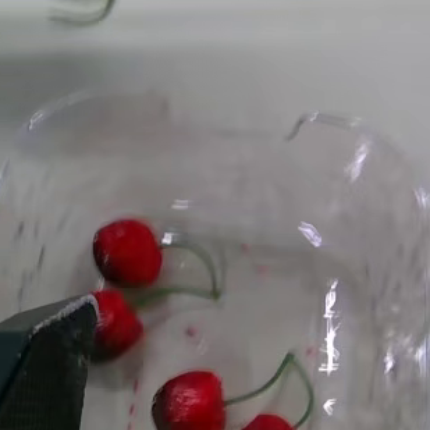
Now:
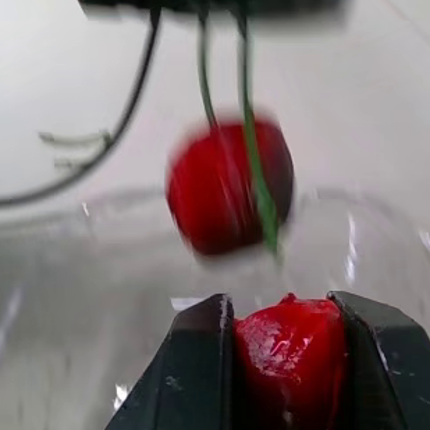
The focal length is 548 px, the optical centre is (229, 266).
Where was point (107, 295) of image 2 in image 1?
[92, 176]
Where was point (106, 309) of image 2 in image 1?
[89, 191]
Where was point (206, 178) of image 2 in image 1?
moved
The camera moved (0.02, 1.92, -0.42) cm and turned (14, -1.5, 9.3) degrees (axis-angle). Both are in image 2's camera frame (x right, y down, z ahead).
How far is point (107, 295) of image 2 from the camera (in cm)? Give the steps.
In image 1: (92, 176)
Lens distortion: small
Without the rotation = (92, 176) rotated by (-14, 1.5, -9.3) degrees = (106, 332)
Shift in y = 332 - 295 = 37 px
Pixels from centre = 332 - 266 = 66 px
Depth = (focal length × move down - pixels from centre × move ahead) / shift = (548 × 1.92 - 66 × (-0.42)) / 37 = (1052.16 - (-27.72)) / 37 = 1079.88 / 37 = 29.2 cm
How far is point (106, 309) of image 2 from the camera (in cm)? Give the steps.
In image 1: (89, 191)
Lens distortion: small
Without the rotation = (89, 191) rotated by (-14, 1.5, -9.3) degrees = (105, 347)
Shift in y = 347 - 309 = 38 px
Pixels from centre = 347 - 266 = 81 px
Depth = (focal length × move down - pixels from centre × move ahead) / shift = (548 × 1.92 - 81 × (-0.42)) / 38 = (1052.16 - (-34.02)) / 38 = 1086.18 / 38 = 28.6 cm
